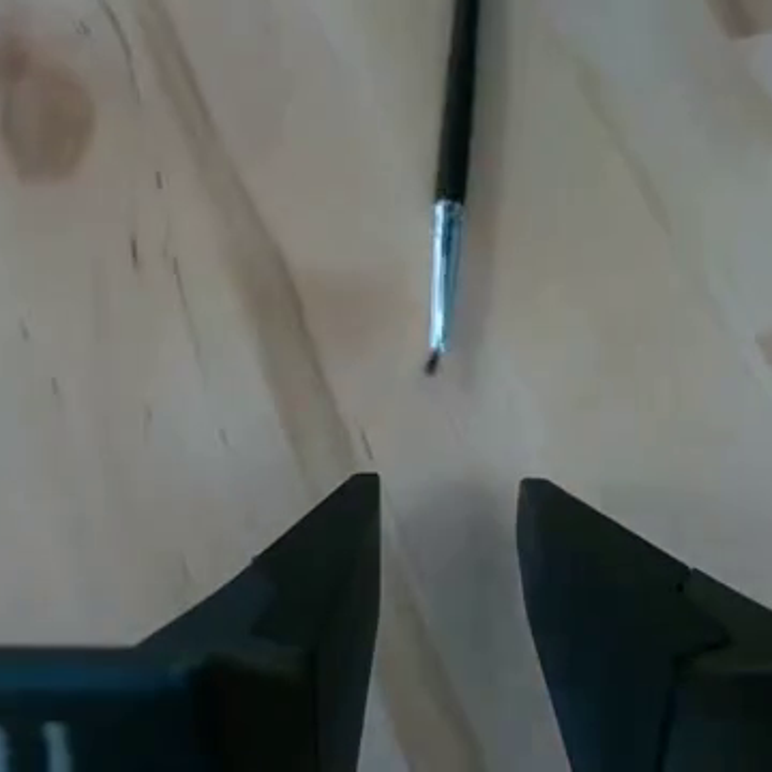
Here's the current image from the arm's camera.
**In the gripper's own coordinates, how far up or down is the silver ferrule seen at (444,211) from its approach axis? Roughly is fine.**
Up: 4 cm.

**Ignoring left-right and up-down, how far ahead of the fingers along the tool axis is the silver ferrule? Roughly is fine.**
5 cm.

